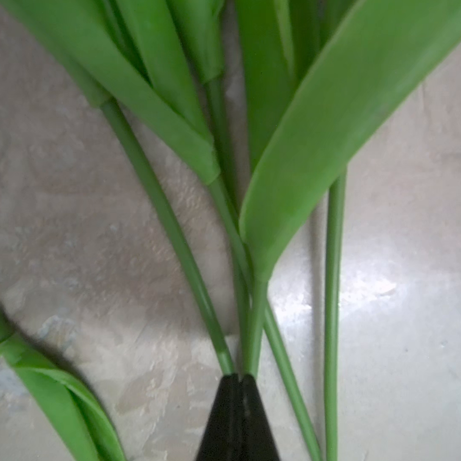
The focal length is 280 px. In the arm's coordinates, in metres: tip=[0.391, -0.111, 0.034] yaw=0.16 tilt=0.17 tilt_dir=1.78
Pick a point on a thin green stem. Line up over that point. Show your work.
Thin green stem: pixel (112, 112)
Where the gripper would land: (234, 354)
Gap right in the picture ≈ -0.034 m
Gap up in the picture ≈ 0.083 m
Picture right, in the arm's axes = (cos(yaw), sin(yaw)) = (cos(0.16), sin(0.16)) = (0.987, 0.159)
Picture up, in the arm's axes = (-sin(yaw), cos(yaw)) = (-0.159, 0.987)
Move = gap right · picture right + gap up · picture up = -0.034 · (0.987, 0.159) + 0.083 · (-0.159, 0.987) = (-0.047, 0.077) m
New position = tip + move = (0.391, -0.111) + (-0.047, 0.077) = (0.344, -0.034) m
Distance to move = √((-0.047)² + 0.077²) = 0.090 m
Lined up to begin with (within 0.02 m)? 0.090 ≥ 0.02, so no
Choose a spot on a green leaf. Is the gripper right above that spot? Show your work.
Green leaf: pixel (73, 410)
Where the gripper would land: (234, 354)
Gap right in the picture ≈ -0.062 m
Gap up in the picture ≈ -0.019 m
Picture right, in the arm's axes = (cos(yaw), sin(yaw)) = (cos(0.16), sin(0.16)) = (0.987, 0.159)
Picture up, in the arm's axes = (-sin(yaw), cos(yaw)) = (-0.159, 0.987)
Move = gap right · picture right + gap up · picture up = -0.062 · (0.987, 0.159) + (-0.019) · (-0.159, 0.987) = (-0.058, -0.029) m
New position = tip + move = (0.391, -0.111) + (-0.058, -0.029) = (0.333, -0.140) m
Distance to move = √((-0.058)² + (-0.029)²) = 0.065 m
Lined up (within 0.02 m)? 0.065 ≥ 0.02, so no
